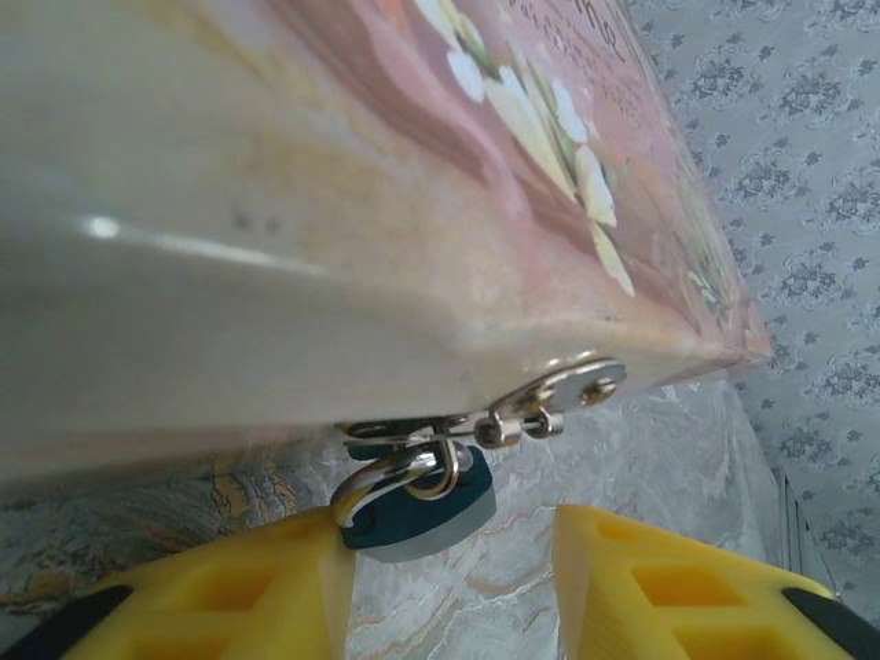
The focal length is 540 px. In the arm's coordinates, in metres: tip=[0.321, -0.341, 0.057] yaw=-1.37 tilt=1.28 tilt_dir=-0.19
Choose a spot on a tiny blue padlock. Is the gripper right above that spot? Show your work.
Tiny blue padlock: at (420, 512)
Where the gripper would land: (301, 562)
Error right in the image ≈ -0.015 m (as if seen from straight overhead; perspective puts the point's pixel right of the landing spot)
Error up in the image ≈ -0.002 m
Image right, in the arm's axes = (cos(yaw), sin(yaw)) = (cos(-1.37), sin(-1.37)) = (0.199, -0.980)
Image up, in the arm's axes = (-sin(yaw), cos(yaw)) = (0.980, 0.199)
Move = error right × image right + error up × image up = -0.015 × (0.199, -0.980) + (-0.002) × (0.980, 0.199) = (-0.005, 0.014) m
New position = tip + move = (0.321, -0.341) + (-0.005, 0.014) = (0.316, -0.327) m
Length of the move = √((-0.005)² + 0.014²) = 0.015 m
Lined up (within 0.02 m)? 0.015 < 0.02, so yes
